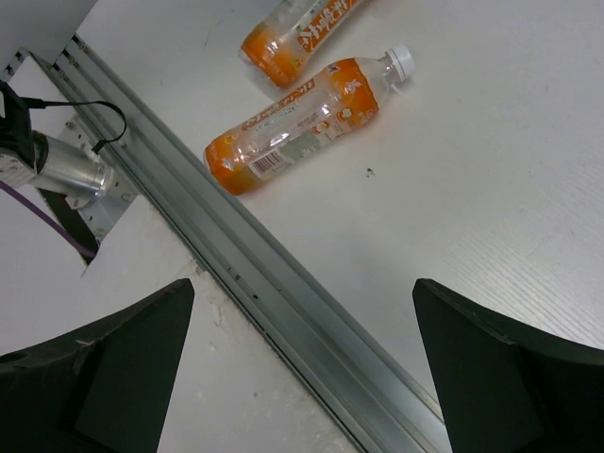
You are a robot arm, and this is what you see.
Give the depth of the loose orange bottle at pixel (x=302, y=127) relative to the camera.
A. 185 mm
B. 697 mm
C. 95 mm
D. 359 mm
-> D.
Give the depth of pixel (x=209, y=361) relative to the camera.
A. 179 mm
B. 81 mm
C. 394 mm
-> C.
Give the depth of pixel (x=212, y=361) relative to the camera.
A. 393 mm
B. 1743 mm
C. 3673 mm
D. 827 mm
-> A.
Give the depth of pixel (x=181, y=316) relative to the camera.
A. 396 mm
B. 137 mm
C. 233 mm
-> B.
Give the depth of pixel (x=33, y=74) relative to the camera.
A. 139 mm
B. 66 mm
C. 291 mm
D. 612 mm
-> D.
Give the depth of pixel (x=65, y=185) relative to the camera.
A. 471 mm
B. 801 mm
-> A.
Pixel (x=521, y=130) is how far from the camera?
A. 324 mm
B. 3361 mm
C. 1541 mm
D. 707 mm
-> A.
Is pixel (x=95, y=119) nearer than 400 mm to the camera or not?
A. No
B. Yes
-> A.
